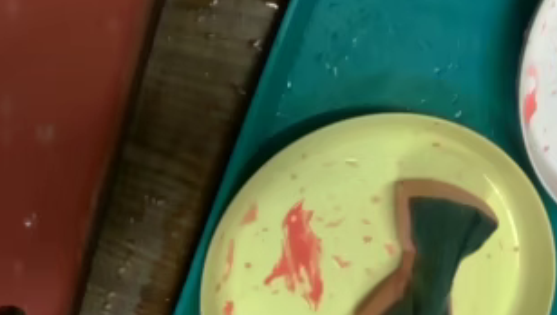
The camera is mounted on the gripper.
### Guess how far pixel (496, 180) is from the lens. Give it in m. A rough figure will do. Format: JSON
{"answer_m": 0.31}

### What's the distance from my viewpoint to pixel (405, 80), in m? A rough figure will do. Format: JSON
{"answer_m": 0.30}

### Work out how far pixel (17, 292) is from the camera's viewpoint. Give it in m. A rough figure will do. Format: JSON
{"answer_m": 0.30}

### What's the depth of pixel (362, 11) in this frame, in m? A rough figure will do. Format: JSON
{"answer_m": 0.29}

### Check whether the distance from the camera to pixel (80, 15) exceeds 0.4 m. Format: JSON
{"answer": false}

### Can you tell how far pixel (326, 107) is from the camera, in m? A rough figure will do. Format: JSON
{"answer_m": 0.30}

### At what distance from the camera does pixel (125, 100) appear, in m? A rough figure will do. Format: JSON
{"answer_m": 0.28}

